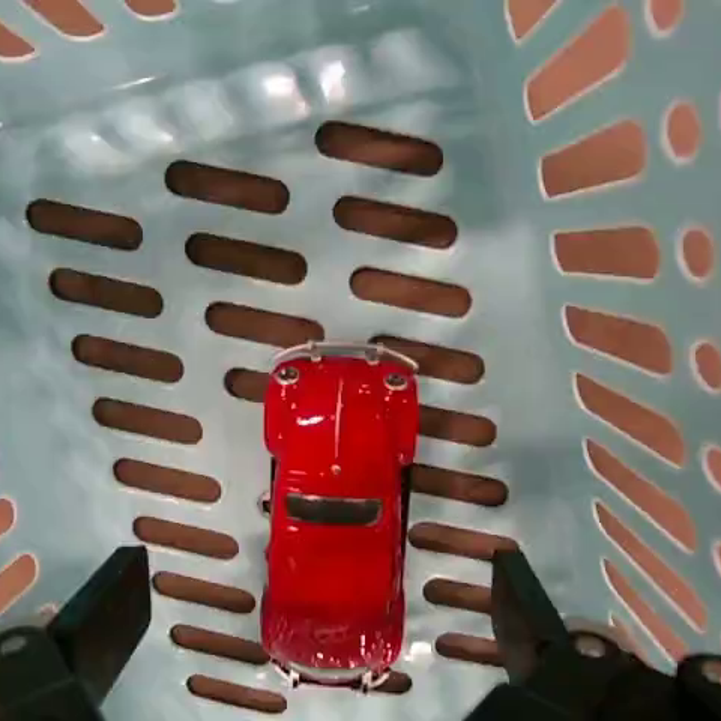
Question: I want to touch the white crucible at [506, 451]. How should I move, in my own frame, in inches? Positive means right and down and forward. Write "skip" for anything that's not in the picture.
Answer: skip

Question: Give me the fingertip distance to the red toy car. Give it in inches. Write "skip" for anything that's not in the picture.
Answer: 0.6

